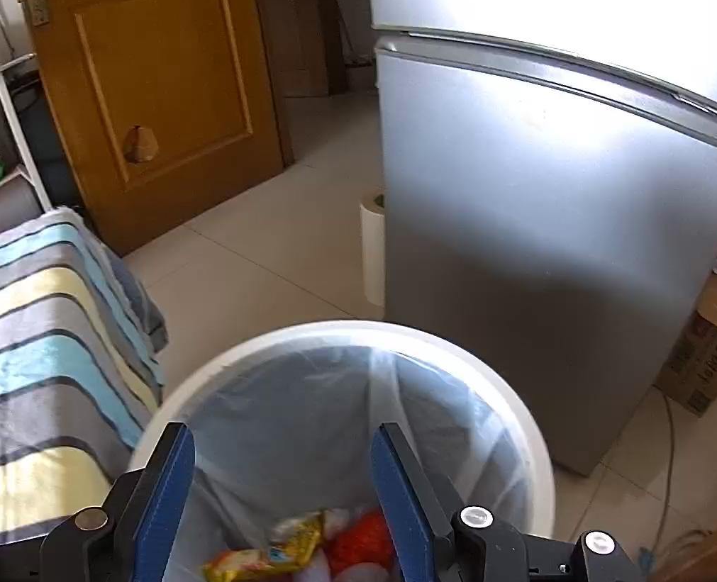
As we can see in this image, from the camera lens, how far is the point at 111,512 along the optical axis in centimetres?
6.9

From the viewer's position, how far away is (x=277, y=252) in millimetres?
1230

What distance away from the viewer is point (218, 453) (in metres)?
0.281

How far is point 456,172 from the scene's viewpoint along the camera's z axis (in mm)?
545

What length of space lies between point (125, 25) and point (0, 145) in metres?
0.563

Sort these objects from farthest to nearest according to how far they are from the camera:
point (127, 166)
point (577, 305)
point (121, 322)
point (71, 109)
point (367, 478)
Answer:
point (127, 166) → point (71, 109) → point (577, 305) → point (121, 322) → point (367, 478)

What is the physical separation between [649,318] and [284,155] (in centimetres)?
151.2

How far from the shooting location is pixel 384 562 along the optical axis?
312 mm

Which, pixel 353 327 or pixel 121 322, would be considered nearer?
pixel 353 327

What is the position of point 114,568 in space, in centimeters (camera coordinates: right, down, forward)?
(-4.1, 4.9, 5.6)

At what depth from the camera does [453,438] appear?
300 mm

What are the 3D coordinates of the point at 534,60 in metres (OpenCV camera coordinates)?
(0.200, -0.249, 0.401)

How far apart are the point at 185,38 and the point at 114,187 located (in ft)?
1.750

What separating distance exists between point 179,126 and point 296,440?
1.248 metres

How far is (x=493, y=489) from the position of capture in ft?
0.831

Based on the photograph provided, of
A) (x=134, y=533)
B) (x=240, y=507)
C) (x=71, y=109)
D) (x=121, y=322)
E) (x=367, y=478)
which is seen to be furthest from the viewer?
(x=71, y=109)

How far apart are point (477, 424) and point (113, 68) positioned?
129.1cm

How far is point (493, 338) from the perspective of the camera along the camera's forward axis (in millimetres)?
645

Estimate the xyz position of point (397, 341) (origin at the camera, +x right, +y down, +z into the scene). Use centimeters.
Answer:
(2.7, 3.4, 30.1)

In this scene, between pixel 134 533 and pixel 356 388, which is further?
pixel 356 388

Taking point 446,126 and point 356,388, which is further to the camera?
point 446,126

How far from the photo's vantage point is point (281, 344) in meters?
0.299

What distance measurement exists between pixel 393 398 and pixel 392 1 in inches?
18.55
